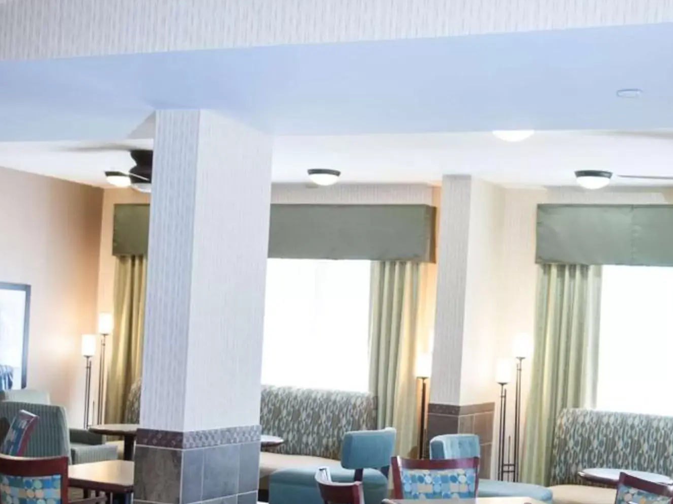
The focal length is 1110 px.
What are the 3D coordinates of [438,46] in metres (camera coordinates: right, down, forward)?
(0.35, -0.70, 3.86)

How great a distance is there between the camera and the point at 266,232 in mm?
5525

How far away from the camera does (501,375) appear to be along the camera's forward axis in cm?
872

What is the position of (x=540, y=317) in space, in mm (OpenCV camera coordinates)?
(1662, 539, 8989)

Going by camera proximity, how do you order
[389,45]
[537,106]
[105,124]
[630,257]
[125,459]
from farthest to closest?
[630,257], [125,459], [105,124], [537,106], [389,45]

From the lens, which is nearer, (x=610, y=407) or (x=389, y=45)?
(x=389, y=45)

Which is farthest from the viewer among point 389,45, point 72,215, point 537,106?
point 72,215

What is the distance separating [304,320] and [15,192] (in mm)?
2748

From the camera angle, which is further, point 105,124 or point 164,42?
point 105,124

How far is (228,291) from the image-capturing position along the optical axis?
5233 millimetres

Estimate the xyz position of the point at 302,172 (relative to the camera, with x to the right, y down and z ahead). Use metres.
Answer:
(-0.27, -0.62, 8.97)

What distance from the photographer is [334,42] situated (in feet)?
12.8

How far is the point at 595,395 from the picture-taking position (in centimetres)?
881

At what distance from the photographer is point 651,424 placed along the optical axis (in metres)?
8.24

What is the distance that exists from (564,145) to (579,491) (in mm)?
2561

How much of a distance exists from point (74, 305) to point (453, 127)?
6094mm

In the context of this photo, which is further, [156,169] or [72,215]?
[72,215]

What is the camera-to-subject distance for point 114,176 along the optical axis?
347 inches

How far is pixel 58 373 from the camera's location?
10233 mm

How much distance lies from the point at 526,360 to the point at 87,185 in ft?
14.7

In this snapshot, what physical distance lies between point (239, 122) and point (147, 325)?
1.05m

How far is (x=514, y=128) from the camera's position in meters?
5.13

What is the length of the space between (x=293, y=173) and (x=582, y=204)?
2.33 m
